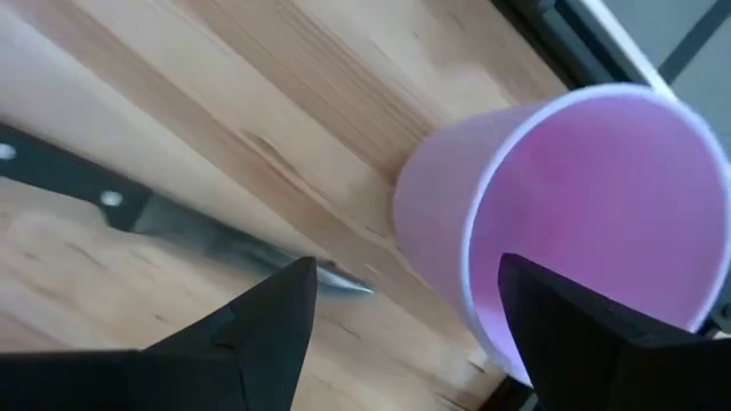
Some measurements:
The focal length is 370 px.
**If a plate must go to the left of both the pale purple plastic cup near (511, 170) and the dark knife near (141, 211) in the image, which one must it go beside, the dark knife near (141, 211) or the pale purple plastic cup near (511, 170)?
1) the dark knife
2) the pale purple plastic cup**
1)

**Should I advise someone starting from the dark knife near (141, 211) to search to the right in the image for the pale purple plastic cup near (511, 170)?
1) no
2) yes**
2)

